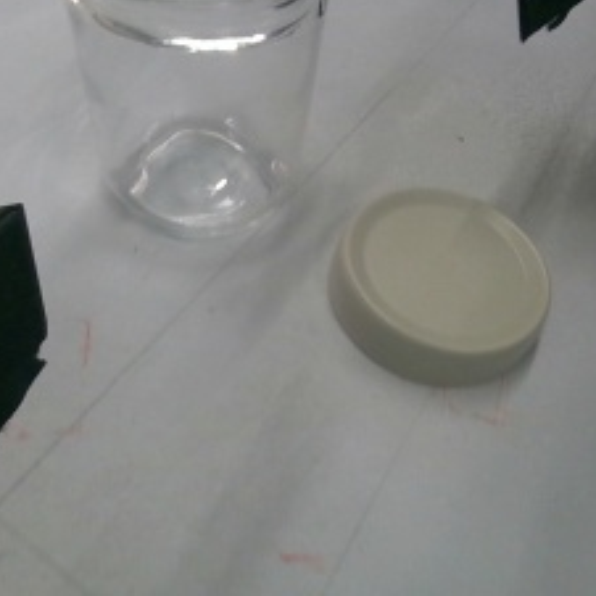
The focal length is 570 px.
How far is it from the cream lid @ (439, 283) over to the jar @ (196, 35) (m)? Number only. 0.12
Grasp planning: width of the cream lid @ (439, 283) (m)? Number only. 0.08
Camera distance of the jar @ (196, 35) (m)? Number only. 0.18
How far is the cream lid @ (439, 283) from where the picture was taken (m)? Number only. 0.21
